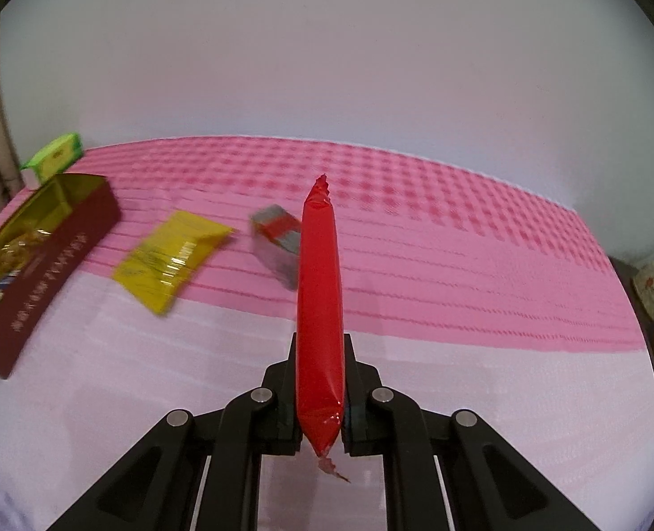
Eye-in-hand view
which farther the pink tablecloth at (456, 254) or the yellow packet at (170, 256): The pink tablecloth
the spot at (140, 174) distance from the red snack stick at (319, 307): 368mm
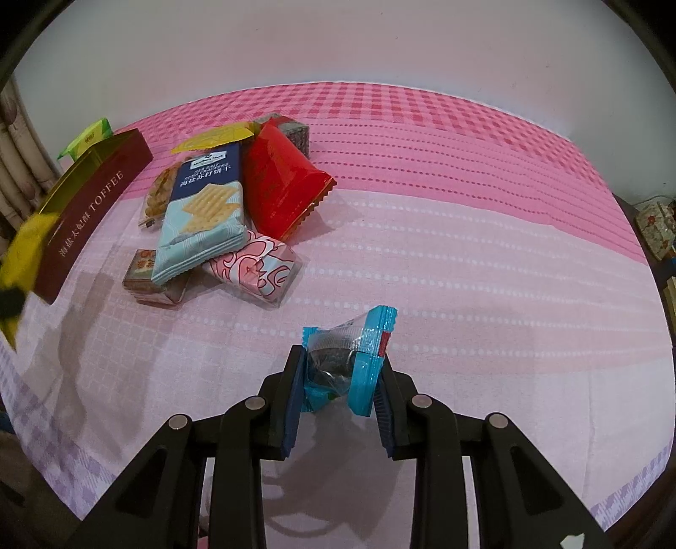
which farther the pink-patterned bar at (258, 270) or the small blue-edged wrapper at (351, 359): The pink-patterned bar
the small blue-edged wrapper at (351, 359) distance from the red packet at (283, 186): 108mm
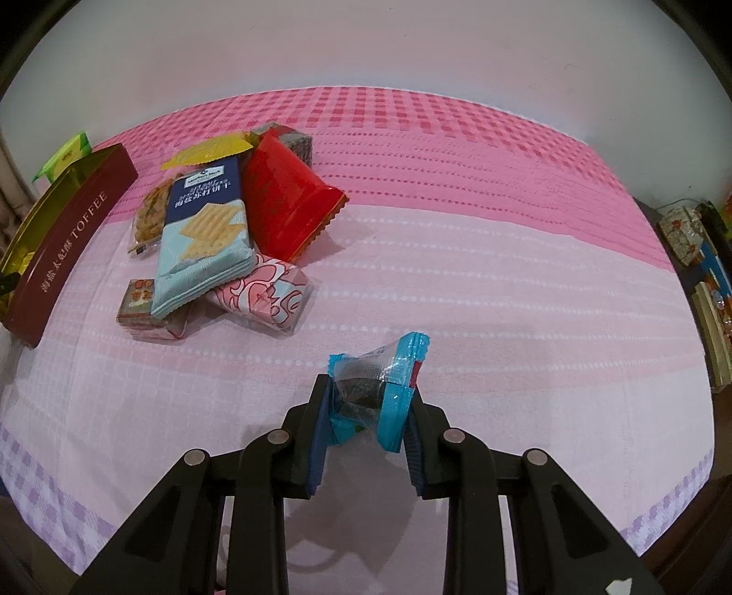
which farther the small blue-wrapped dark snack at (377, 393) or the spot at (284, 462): The small blue-wrapped dark snack at (377, 393)
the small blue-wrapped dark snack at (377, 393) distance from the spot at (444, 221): 139mm
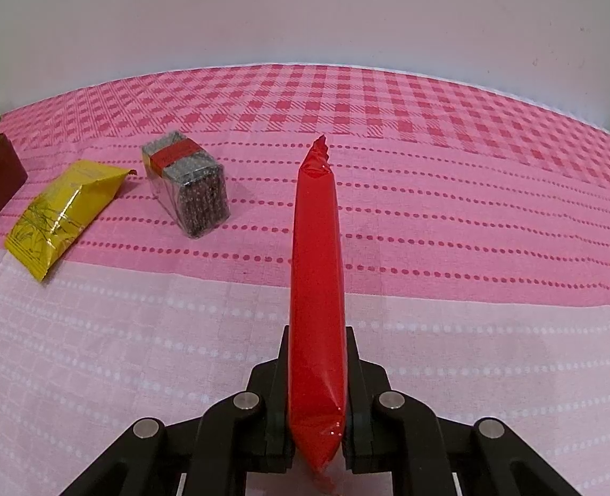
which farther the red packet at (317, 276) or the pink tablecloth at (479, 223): The pink tablecloth
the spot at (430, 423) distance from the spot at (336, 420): 23mm
